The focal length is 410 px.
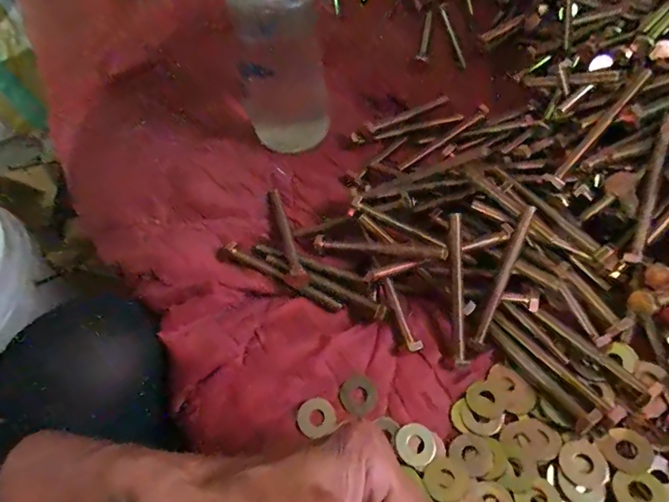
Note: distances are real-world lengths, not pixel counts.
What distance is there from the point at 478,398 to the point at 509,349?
43 mm

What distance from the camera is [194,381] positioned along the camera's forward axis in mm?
282

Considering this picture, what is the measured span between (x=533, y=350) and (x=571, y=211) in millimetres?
110

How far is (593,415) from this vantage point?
241 millimetres

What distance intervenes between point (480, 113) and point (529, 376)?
234 mm

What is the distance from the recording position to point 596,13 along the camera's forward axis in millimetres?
400

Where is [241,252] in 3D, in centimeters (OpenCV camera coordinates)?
(-7.1, 0.1, 31.3)

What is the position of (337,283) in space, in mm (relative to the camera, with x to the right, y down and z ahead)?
(2, 24, 301)

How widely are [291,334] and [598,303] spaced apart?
21.1 cm

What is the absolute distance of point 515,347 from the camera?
287 millimetres

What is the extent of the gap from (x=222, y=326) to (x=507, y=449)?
200 mm

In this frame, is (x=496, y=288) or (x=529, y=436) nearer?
(x=529, y=436)

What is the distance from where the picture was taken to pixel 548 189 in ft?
1.033

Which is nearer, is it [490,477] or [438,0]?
[490,477]

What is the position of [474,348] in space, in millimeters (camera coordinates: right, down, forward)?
(96, 67, 283)

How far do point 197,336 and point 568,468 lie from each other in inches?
9.74

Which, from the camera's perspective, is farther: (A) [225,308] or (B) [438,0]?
(B) [438,0]

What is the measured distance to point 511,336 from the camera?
290mm

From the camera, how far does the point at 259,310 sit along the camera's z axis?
296 mm

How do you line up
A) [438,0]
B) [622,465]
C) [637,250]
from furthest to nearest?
[438,0] → [637,250] → [622,465]

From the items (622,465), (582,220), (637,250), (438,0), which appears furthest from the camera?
(438,0)

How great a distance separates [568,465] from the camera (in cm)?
24.0

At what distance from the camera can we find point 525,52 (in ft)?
1.325
